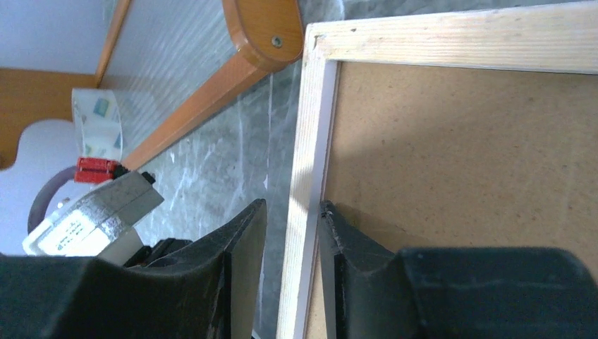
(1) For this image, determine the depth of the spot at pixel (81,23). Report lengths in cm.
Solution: About 50.6 cm.
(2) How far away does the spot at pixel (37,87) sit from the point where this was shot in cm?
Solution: About 46.5 cm.
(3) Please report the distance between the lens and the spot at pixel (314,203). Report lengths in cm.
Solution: About 15.6 cm.
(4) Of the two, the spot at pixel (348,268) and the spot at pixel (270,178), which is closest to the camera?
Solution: The spot at pixel (348,268).
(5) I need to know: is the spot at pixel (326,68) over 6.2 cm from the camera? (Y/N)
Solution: Y.
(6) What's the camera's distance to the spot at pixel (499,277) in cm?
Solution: About 3.2 cm.
